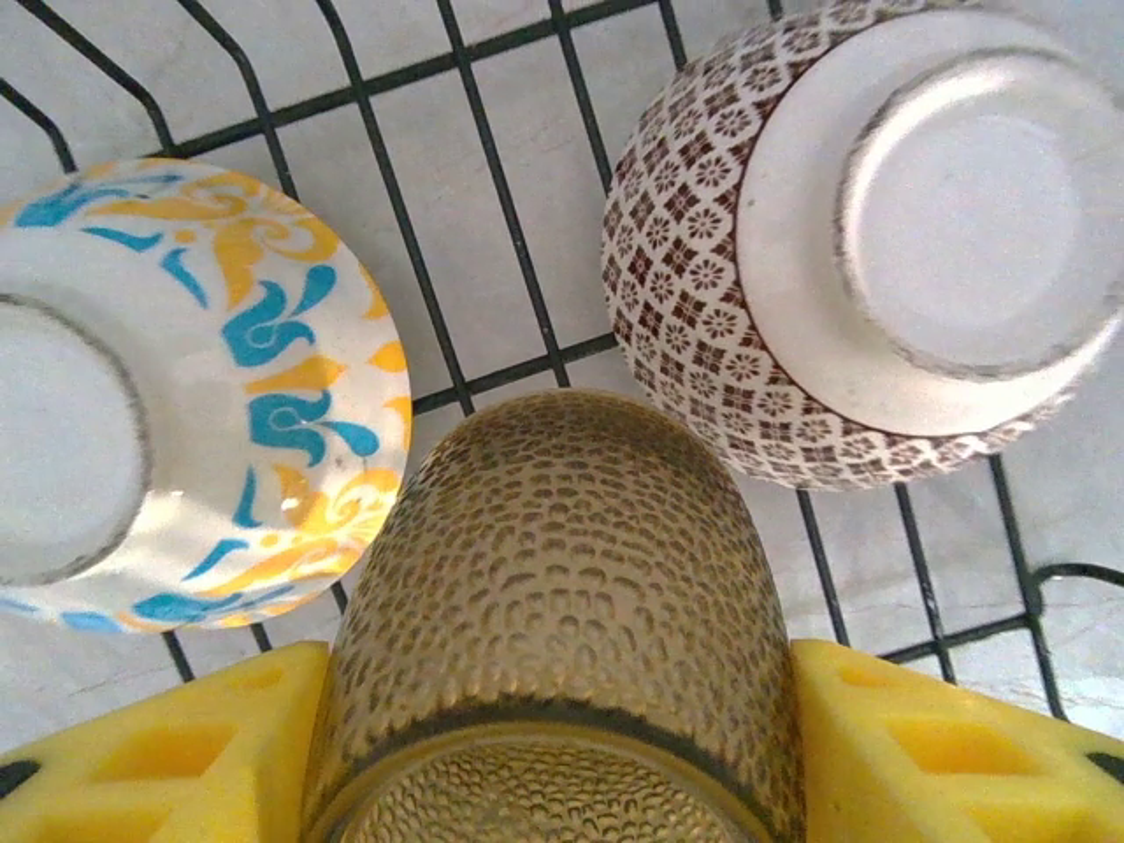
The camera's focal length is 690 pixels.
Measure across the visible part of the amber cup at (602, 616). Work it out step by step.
Real size ≈ 5.5 cm
Endpoints: (346, 616), (780, 616)
Apparent size = 780 − 346 = 434 px
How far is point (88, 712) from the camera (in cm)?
21.9
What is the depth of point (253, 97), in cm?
17.9
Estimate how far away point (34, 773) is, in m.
0.061
